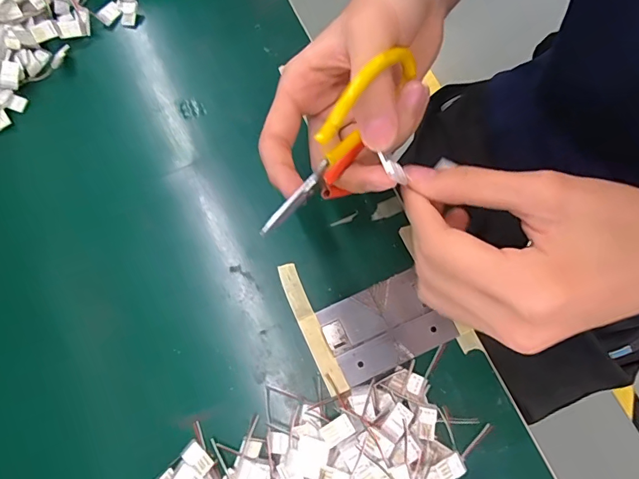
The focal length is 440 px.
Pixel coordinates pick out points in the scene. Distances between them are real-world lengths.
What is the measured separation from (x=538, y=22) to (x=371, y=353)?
19.44 inches

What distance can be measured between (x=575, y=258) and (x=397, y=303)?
11.6 cm

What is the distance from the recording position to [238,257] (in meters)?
0.295

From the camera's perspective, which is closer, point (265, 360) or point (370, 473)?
point (370, 473)

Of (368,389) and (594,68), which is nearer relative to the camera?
(368,389)

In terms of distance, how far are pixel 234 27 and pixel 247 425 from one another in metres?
0.300

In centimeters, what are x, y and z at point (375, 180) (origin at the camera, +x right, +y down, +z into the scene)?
(2.7, -2.9, 21.4)

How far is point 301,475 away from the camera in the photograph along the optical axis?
23.9cm

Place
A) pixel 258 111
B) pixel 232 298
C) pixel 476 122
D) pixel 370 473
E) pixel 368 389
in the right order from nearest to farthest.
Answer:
pixel 370 473
pixel 368 389
pixel 232 298
pixel 258 111
pixel 476 122

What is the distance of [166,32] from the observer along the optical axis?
13.82 inches

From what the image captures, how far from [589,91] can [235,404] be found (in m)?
0.368

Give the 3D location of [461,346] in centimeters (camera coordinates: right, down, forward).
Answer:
(8.9, 6.7, 27.9)

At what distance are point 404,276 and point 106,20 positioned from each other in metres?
0.314

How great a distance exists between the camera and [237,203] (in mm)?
306

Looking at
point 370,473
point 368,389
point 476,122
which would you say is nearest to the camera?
point 370,473

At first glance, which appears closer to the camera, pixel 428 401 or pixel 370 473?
pixel 370 473

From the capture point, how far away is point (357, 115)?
0.208 metres

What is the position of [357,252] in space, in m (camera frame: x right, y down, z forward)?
(0.025, 0.009, 0.296)

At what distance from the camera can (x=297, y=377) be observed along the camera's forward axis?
27.1cm

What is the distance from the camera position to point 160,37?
1.142ft

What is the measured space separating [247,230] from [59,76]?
0.206 m

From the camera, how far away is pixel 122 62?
349mm

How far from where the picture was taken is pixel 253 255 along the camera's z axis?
11.61 inches
